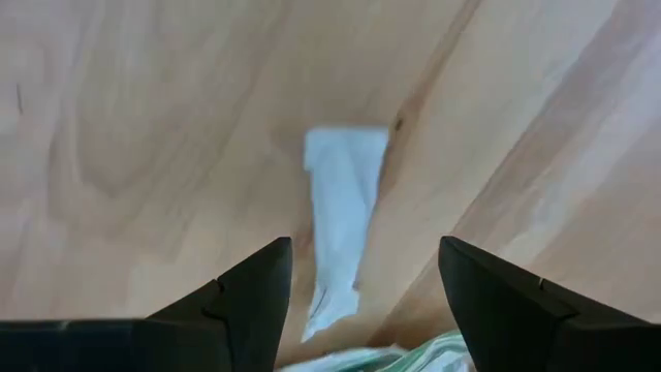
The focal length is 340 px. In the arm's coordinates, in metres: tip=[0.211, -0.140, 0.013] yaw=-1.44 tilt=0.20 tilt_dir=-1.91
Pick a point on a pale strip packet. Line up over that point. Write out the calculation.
Pale strip packet: at (339, 223)
Where the gripper would land: (353, 224)
Error right in the image ≈ -0.005 m
Error up in the image ≈ 0.001 m
Image right, in the arm's axes = (cos(yaw), sin(yaw)) = (cos(-1.44), sin(-1.44)) = (0.130, -0.991)
Image up, in the arm's axes = (-sin(yaw), cos(yaw)) = (0.991, 0.130)
Move = error right × image right + error up × image up = -0.005 × (0.130, -0.991) + 0.001 × (0.991, 0.130) = (0.000, 0.005) m
Goal = tip + move = (0.211, -0.140) + (0.000, 0.005) = (0.211, -0.135) m
Length of the move = √(0.000² + 0.005²) = 0.005 m
Lined up before the move (within 0.02 m)? 0.005 < 0.02, so yes
